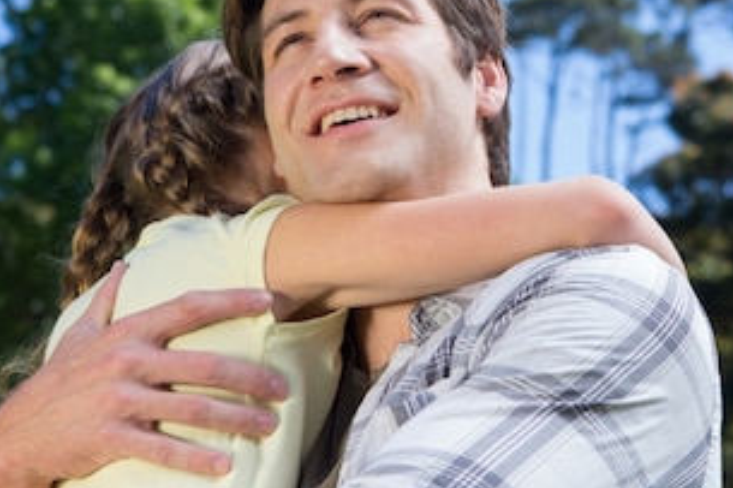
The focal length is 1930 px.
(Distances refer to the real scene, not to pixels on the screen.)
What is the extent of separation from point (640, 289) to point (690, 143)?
28844 millimetres

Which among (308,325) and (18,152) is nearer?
(308,325)

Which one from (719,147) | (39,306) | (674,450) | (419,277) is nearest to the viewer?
(674,450)

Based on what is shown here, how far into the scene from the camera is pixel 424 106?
220 cm

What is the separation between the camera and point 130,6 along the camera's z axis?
20792 mm

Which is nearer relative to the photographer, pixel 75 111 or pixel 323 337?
pixel 323 337

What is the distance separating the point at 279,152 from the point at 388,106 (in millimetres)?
156

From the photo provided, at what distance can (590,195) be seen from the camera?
2056 millimetres

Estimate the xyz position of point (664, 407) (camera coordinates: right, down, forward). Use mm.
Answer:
(277, 152, 1782)

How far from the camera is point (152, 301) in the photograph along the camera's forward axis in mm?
2159

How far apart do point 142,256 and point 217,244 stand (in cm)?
11

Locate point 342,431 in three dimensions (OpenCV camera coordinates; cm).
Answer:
(-3, 21, 214)

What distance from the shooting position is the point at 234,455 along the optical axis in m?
1.94

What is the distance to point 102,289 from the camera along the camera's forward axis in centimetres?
226

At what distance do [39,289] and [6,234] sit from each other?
0.74 metres

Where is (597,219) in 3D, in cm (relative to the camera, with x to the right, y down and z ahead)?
(24, -3, 203)

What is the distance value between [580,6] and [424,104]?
47894 millimetres

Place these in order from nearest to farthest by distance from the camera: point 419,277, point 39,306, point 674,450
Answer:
point 674,450 → point 419,277 → point 39,306

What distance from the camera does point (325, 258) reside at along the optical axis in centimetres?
209

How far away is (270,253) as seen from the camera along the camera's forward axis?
2.13 meters

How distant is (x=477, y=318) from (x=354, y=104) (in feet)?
1.08

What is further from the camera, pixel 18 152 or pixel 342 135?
pixel 18 152

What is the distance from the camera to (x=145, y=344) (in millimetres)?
2029
